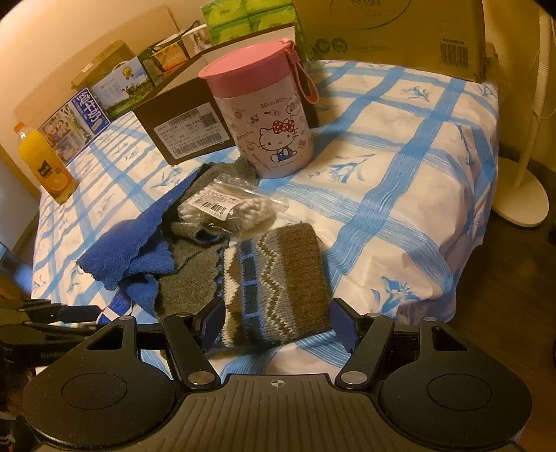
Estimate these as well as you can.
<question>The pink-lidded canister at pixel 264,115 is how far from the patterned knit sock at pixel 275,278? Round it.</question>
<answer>Just about 15 cm.</answer>
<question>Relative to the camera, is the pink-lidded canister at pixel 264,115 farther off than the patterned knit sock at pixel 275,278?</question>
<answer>yep</answer>
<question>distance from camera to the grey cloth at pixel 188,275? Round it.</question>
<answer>It's about 21 cm away.</answer>
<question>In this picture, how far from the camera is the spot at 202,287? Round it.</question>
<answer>Roughly 20 cm from the viewpoint.</answer>
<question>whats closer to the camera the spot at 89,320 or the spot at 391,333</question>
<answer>The spot at 391,333, I think.</answer>
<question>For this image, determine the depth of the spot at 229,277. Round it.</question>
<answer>Maybe 20 cm.</answer>
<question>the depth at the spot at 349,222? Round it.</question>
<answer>Close to 22 cm.</answer>
